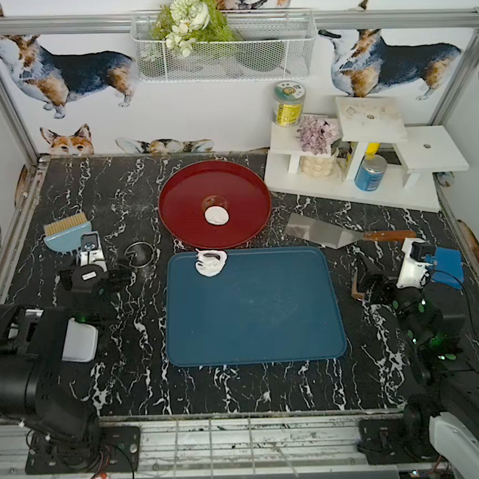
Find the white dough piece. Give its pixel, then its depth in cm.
(209, 263), 98.3 cm
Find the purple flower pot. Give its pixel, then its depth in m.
(319, 138), 0.966 m
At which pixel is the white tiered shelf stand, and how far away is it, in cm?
(367, 153), 108.2 cm
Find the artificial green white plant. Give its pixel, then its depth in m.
(190, 17), 0.801 m
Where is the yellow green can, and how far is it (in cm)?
(288, 97), 103.2 cm
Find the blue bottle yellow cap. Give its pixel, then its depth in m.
(370, 172), 1.082 m
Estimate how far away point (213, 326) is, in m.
0.90
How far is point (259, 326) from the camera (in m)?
0.90
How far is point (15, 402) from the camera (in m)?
0.44
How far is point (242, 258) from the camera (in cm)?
100.7
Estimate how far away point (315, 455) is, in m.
0.75
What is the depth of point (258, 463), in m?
0.74
